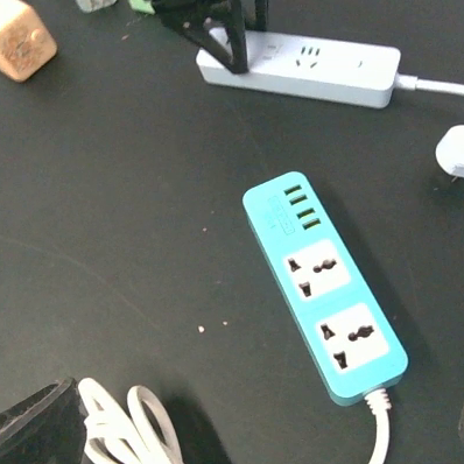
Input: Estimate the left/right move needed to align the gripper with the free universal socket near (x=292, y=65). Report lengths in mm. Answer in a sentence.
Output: Relative to the jaws, the side-to-side position of the free universal socket near (x=292, y=65) is 18 mm to the right.
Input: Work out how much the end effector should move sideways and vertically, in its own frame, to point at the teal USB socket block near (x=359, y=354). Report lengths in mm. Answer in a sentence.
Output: The gripper should go 53 mm to the right and 102 mm down.
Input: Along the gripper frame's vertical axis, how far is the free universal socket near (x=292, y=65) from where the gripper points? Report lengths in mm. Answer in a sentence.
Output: In the end effector frame, the vertical misalignment between the approach axis and the free universal socket near (x=292, y=65) is 42 mm up.
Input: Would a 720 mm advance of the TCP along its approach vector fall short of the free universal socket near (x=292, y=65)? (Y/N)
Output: N
